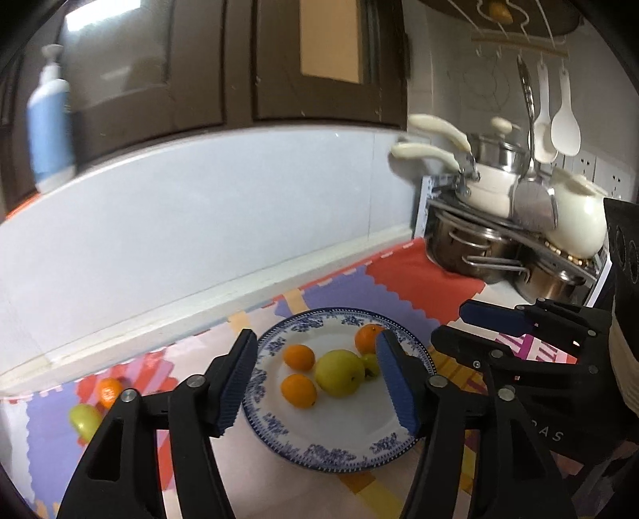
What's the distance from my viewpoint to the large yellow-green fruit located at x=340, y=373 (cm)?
The depth is 21.9 cm.
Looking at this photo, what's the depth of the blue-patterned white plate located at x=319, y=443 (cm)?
Approximately 18.7 cm.
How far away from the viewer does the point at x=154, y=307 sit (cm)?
Somewhere near 26.5 cm.
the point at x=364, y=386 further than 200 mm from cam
Yes.
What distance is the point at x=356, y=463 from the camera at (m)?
About 0.164 m.
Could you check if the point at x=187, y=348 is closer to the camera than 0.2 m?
No.
